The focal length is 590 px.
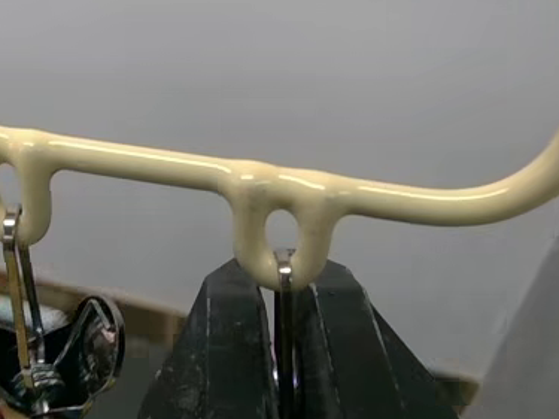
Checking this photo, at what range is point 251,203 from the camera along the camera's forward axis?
0.08 m

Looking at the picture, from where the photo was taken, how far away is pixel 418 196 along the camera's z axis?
0.249 ft

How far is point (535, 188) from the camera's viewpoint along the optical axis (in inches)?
2.87

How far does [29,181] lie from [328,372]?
54mm

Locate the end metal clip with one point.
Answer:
(283, 363)

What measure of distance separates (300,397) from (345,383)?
0.01 meters

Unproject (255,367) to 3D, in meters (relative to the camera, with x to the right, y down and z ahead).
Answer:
(-0.003, 0.019, 0.070)

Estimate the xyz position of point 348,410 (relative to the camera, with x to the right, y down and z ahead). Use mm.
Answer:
(7, 22, 65)

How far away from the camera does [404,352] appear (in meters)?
0.07

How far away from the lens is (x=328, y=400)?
0.224ft

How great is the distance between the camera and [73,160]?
0.275 ft

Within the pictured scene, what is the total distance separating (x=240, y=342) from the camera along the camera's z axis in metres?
0.07

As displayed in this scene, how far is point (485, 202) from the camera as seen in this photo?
2.93 inches
